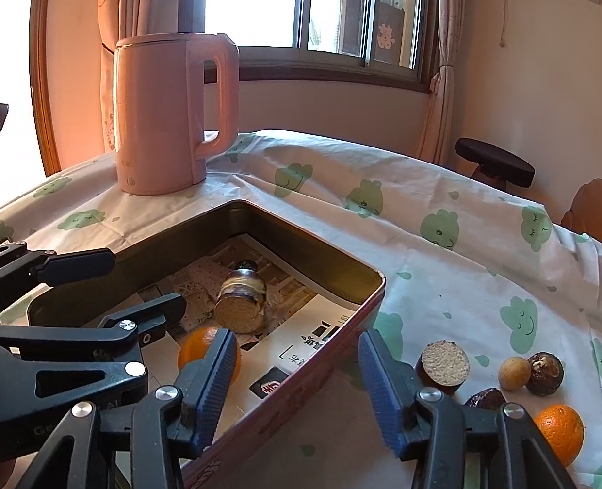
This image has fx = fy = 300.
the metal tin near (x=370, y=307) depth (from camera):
16.7 centimeters
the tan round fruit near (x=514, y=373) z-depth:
15.2 centimeters
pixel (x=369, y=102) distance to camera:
158.7 centimeters
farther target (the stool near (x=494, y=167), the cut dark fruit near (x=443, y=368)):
the stool
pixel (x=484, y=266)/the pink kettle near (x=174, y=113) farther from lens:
the pink kettle near (x=174, y=113)
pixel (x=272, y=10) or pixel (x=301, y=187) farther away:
pixel (x=272, y=10)
